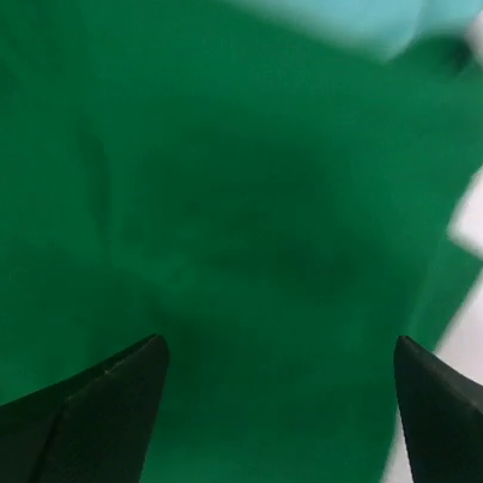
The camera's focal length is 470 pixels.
[INFO] the cloth @ column 212, row 180 L-R distance from jaws: Left 29 mm.
[INFO] TCP approach offset of the cloth @ column 212, row 180: 78 mm.
